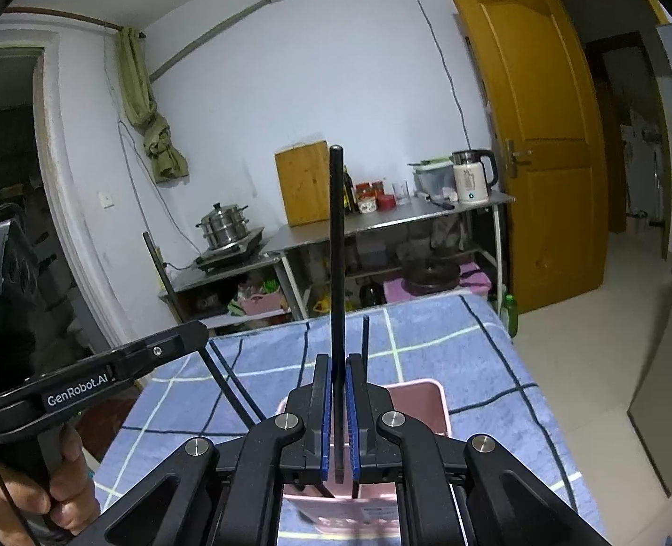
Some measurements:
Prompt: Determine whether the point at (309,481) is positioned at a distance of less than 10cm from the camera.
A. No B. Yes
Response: B

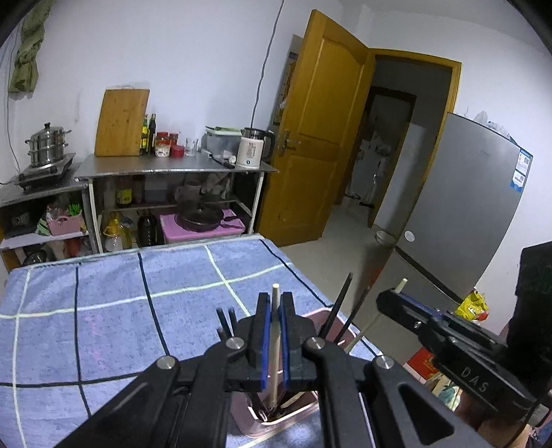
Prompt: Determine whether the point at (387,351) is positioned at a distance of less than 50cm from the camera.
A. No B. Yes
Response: A

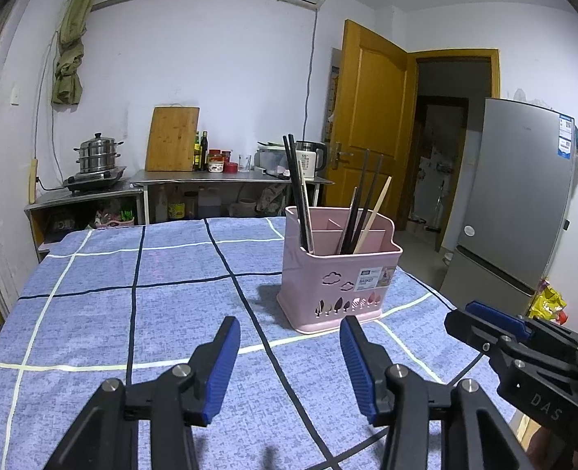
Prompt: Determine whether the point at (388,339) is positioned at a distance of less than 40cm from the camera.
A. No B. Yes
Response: B

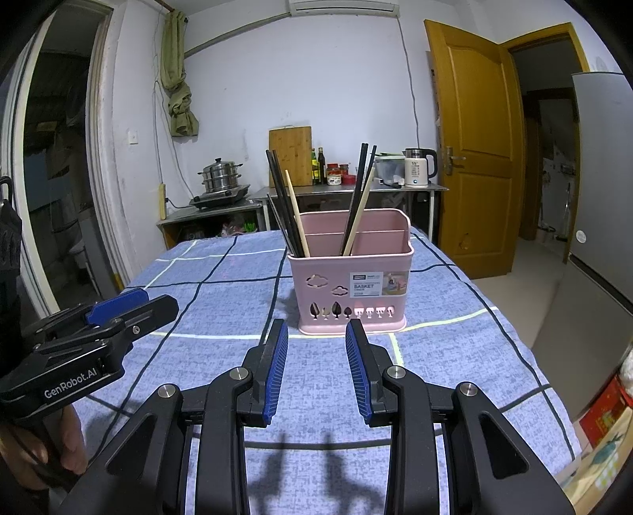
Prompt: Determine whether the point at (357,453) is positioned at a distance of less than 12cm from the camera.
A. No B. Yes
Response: A

